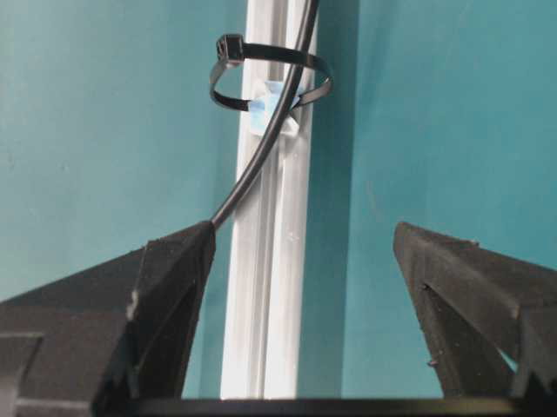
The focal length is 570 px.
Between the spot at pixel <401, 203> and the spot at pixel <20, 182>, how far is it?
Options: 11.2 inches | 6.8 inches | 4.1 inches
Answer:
6.8 inches
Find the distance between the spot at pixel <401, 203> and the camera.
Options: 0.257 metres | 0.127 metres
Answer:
0.257 metres
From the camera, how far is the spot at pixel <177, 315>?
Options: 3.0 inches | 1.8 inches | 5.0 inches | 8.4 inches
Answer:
5.0 inches
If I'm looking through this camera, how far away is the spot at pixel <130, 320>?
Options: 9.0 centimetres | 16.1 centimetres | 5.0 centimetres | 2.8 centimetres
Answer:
9.0 centimetres
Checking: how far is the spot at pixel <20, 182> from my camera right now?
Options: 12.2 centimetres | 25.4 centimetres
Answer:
25.4 centimetres
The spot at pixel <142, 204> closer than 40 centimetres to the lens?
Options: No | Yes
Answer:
Yes
